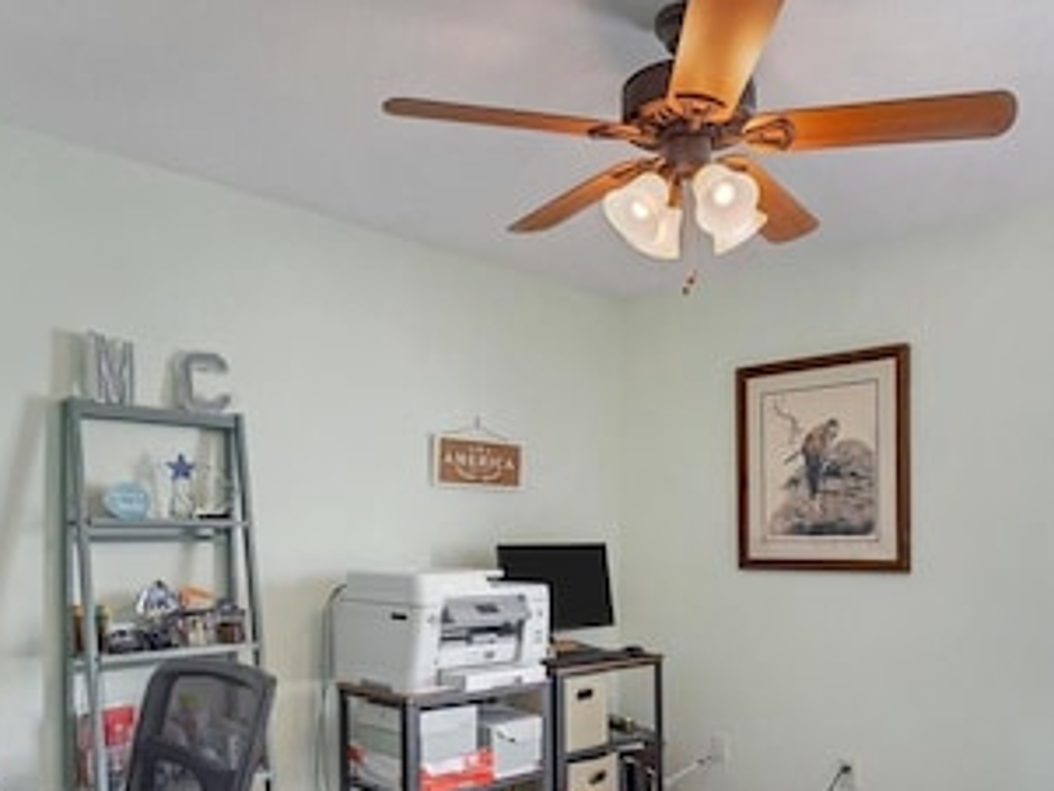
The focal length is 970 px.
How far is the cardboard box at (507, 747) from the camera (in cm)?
339.8
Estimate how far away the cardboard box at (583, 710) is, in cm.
367.6
